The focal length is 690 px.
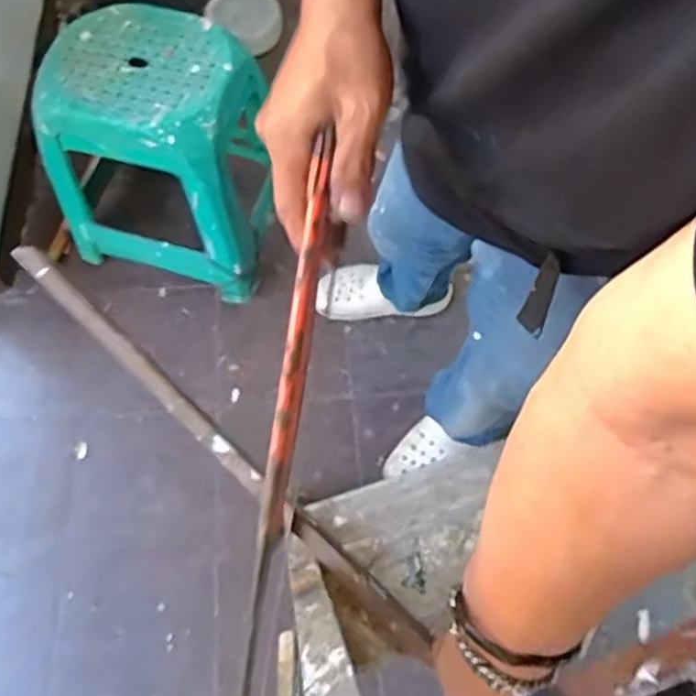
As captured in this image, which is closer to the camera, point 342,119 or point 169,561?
point 342,119

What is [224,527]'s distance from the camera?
1.23 metres

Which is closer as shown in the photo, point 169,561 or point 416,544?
point 416,544

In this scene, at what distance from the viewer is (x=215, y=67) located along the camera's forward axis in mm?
981

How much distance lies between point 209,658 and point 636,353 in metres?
1.07

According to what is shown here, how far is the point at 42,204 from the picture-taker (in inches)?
55.19

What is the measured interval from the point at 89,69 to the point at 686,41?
99.5 centimetres

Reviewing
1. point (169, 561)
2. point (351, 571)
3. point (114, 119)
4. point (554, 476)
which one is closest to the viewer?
point (554, 476)

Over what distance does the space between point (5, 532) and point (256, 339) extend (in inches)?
20.57

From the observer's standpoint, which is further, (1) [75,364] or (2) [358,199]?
(1) [75,364]

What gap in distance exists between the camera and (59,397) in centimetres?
126.5

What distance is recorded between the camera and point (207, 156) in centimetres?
101.0

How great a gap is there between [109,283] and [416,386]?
0.63 meters

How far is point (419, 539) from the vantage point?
0.52 m

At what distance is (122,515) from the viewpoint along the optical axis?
47.88 inches

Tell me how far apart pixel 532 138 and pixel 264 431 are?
1.02 metres

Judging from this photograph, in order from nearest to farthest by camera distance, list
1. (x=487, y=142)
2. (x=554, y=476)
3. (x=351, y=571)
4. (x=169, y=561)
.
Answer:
(x=554, y=476) → (x=487, y=142) → (x=351, y=571) → (x=169, y=561)

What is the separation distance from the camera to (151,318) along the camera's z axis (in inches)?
52.01

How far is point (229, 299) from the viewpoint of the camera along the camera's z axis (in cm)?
131.2

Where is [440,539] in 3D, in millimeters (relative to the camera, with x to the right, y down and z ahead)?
(63, 129, 523)

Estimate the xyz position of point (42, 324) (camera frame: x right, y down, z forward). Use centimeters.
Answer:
(-58.4, -4.9, 130.5)

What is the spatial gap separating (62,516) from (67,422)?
15.4 cm

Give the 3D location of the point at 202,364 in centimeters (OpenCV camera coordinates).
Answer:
(-27.3, 2.3, 130.0)
